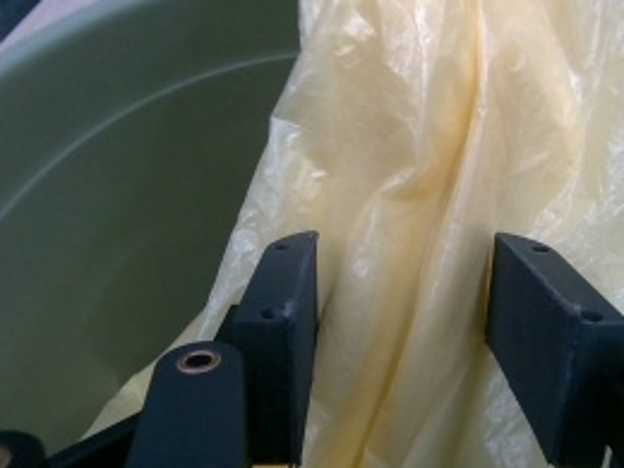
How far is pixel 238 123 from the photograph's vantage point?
0.194 metres

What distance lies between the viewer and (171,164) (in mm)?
193

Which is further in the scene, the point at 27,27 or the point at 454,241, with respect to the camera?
the point at 27,27

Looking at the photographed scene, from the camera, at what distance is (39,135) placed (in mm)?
164

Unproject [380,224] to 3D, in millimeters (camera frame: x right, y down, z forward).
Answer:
(13, -2, 100)

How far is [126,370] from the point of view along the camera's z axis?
0.202m

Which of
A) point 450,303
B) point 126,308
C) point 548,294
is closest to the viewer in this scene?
point 548,294

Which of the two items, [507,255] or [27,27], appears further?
[27,27]

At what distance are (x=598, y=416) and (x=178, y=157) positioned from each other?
0.530 feet

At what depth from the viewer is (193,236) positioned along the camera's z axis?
209mm

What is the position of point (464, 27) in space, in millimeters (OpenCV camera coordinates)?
(32, -43, 106)

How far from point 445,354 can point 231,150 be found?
130 millimetres

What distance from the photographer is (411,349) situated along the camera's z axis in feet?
0.305

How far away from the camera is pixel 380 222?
10.0 centimetres

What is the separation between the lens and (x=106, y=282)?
0.191 m

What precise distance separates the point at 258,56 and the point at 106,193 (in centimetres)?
7.0

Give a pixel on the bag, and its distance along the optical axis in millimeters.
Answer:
[522, 133], 105 millimeters

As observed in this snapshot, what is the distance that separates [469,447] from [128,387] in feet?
0.481
